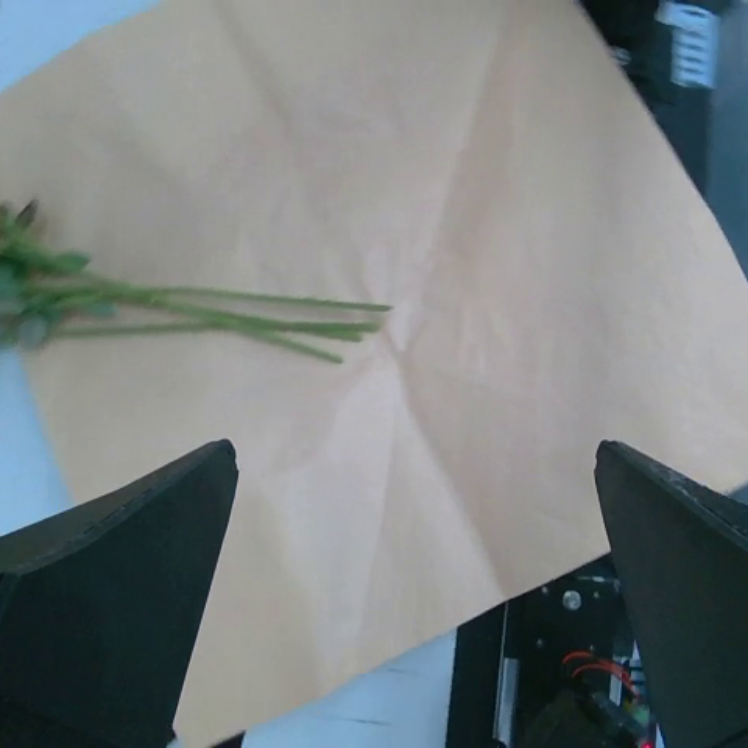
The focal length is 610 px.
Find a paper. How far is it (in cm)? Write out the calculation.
Position in the image: (452, 162)
Edges: (53, 442), (662, 137)
Span in the image = sqrt((662 - 53)^2 + (442 - 137)^2) = 681 px
Real span: about 54.6 cm
Depth = focal length * real span / span in the image = 610 * 54.6 / 681 = 48.9 cm
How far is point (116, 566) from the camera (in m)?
0.09
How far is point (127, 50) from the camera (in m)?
0.51
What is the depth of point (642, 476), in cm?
11.7
